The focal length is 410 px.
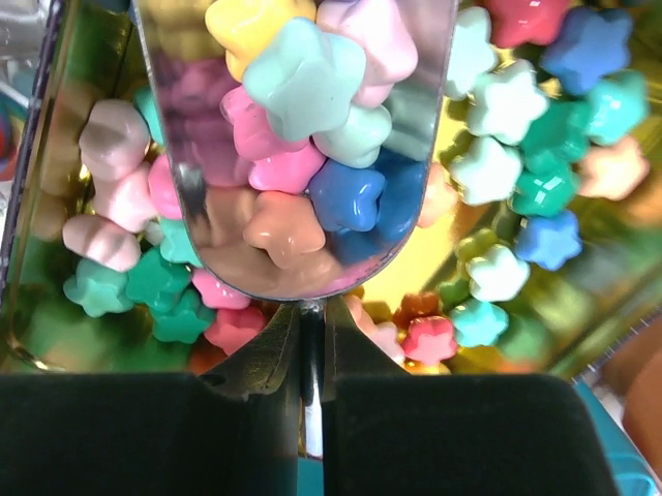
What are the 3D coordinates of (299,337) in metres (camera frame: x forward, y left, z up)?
(0.103, 0.009, -0.022)

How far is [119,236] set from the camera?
0.127m

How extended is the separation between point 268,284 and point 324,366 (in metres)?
0.035

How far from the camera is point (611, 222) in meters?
0.149

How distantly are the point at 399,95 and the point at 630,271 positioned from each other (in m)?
0.106

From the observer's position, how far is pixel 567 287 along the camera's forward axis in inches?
6.11

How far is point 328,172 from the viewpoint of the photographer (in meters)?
0.111

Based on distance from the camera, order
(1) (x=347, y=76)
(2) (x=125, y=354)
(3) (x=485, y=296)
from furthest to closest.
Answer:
(3) (x=485, y=296), (2) (x=125, y=354), (1) (x=347, y=76)

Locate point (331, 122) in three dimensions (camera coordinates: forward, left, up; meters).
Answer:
(0.091, 0.001, 0.029)

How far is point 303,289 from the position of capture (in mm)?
113

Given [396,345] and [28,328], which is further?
[396,345]

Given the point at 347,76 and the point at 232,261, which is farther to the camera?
the point at 232,261

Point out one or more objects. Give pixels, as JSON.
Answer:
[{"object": "metal scoop", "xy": [300, 146]}]

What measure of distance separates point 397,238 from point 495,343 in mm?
94

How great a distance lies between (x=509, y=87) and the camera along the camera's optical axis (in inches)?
4.59

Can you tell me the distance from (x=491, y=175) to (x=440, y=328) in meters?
0.067

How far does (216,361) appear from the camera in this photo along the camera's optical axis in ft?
0.507

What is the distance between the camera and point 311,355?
3.86 inches
